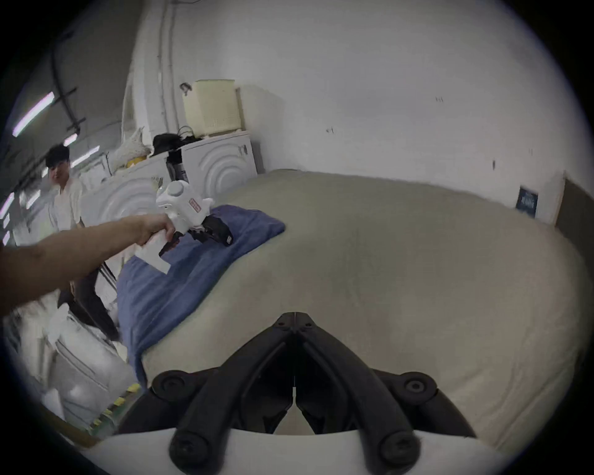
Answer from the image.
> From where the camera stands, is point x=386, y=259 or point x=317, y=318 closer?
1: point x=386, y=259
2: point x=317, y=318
2: point x=317, y=318
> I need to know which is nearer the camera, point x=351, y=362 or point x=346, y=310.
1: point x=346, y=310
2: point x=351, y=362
2: point x=351, y=362
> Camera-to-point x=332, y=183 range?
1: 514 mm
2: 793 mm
2: 793 mm
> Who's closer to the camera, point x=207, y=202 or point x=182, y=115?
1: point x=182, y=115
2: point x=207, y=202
2: point x=207, y=202
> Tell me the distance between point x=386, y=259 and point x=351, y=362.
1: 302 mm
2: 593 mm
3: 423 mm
1: 302 mm
